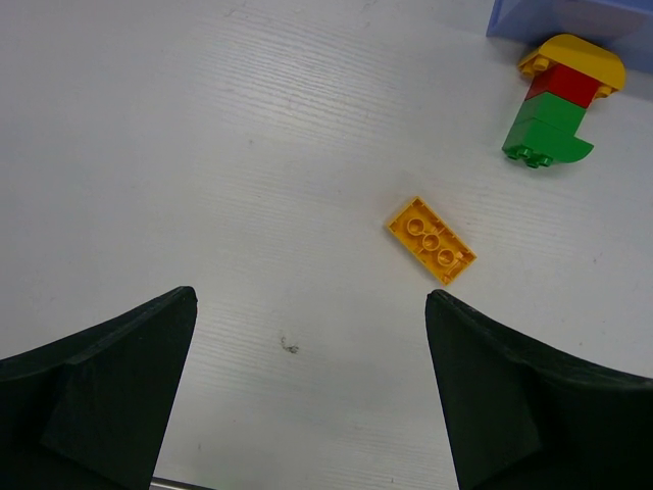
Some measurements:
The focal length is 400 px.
[request] To slide the blue container at (615, 25) toward the centre of the photo, which side of it should I push, left or right?
[reply] Right
[request] Would a gripper starting at the left edge of the image have more or less risk of hitting the small green brick at (547, 107) than one at the right edge?
[reply] Less
[request] Swiping the small green brick at (547, 107) away from the gripper: left or right, from the camera's view?
[reply] Right
